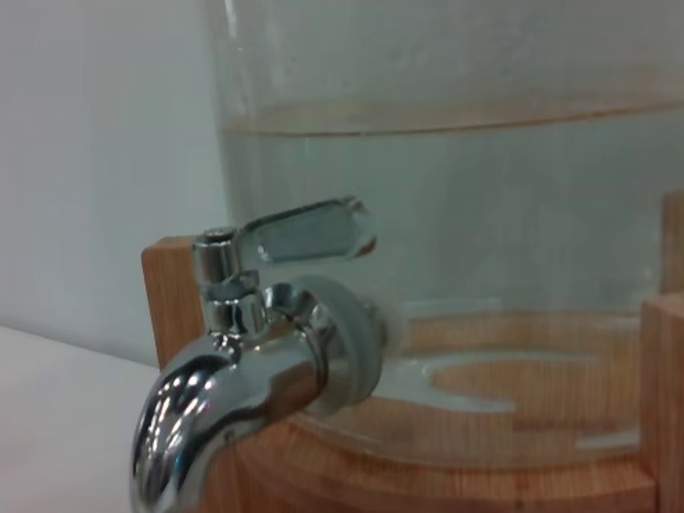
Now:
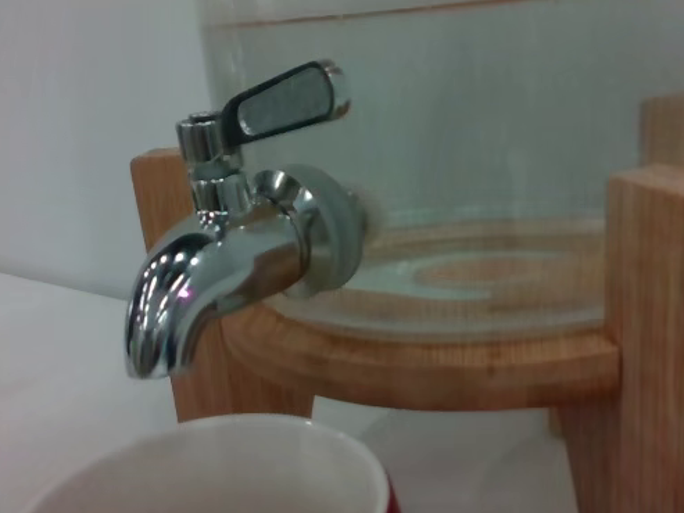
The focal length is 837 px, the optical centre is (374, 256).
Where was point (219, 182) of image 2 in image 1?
[234, 303]
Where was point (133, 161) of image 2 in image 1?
[144, 252]
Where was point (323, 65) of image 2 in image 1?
[346, 201]
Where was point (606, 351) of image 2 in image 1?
[643, 485]
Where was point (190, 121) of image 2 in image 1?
[205, 240]
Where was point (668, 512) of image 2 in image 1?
out of view
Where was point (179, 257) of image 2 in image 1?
[193, 380]
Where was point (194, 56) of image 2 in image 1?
[208, 120]
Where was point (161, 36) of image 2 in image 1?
[175, 99]
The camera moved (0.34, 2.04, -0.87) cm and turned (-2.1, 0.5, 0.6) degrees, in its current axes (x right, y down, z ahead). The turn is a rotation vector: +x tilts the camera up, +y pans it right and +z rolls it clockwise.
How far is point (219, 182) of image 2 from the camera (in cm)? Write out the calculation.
Match in image 1: (234, 303)
Lens distortion: small
Corrected for the turn = (234, 303) rotated by (2.1, -0.5, -0.6) degrees = (227, 274)
Shift in y = 274 - 182 = 92 px
Pixels from centre = 274 - 256 = 18 px
Depth = (focal length * move down - pixels from centre * move ahead) / shift = (837 * 2.04 - 18 * (-0.87)) / 92 = (1707.48 - (-15.66)) / 92 = 1723.14 / 92 = 18.7 cm
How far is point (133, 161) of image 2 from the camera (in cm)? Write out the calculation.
Match in image 1: (144, 252)
Lens distortion: small
Corrected for the turn = (144, 252) rotated by (2.1, -0.5, -0.6) degrees = (136, 224)
Shift in y = 224 - 161 = 63 px
Pixels from centre = 224 - 256 = -32 px
Depth = (focal length * move down - pixels from centre * move ahead) / shift = (837 * 2.04 - (-32) * (-0.87)) / 63 = (1707.48 - 27.84) / 63 = 1679.64 / 63 = 26.7 cm
